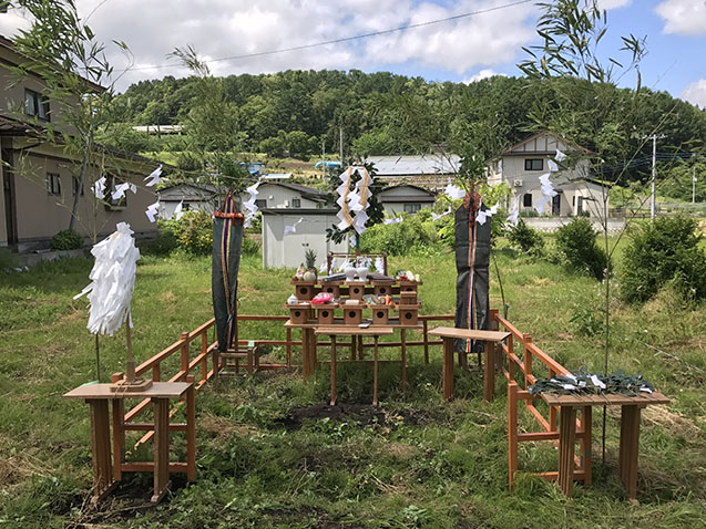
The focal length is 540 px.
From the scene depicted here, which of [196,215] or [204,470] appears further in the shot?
[196,215]

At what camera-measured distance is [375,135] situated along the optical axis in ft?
101

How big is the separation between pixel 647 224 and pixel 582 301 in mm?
1779

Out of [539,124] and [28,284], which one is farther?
[28,284]

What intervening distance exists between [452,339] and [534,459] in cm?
176

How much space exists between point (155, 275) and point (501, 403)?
10892mm

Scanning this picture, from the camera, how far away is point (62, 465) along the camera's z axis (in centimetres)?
417

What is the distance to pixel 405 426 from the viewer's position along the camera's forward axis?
502cm

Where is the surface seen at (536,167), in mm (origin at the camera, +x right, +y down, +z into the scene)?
(13300, -7012, 38965)

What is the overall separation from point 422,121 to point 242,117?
407 centimetres

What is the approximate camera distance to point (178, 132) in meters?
8.52

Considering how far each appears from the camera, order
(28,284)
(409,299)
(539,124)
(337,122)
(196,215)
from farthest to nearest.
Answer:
(337,122) → (196,215) → (28,284) → (409,299) → (539,124)

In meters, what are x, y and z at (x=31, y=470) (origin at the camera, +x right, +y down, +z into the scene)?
(-2.40, 1.54, 4.10)

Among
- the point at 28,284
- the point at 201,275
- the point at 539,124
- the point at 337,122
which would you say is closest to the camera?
the point at 539,124

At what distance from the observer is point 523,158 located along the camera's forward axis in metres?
38.7

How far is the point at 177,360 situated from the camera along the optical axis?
284 inches

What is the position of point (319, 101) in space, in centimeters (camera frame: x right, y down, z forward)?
(-359, -1772, 5889)

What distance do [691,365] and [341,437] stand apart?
14.9ft

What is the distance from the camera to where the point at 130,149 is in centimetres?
1961

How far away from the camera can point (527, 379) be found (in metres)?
4.83

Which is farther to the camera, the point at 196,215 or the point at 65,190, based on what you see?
the point at 196,215

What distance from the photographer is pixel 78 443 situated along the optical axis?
459 cm

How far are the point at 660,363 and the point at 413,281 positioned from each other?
3.26 m
